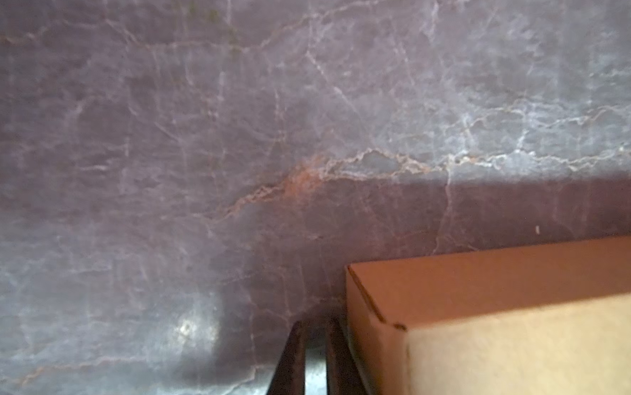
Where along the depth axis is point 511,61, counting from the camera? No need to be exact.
10 cm
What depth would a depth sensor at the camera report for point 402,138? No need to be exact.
10 cm
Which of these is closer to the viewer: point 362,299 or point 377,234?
Point 362,299
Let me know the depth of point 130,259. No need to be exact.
9 cm
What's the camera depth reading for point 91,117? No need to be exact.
8 cm
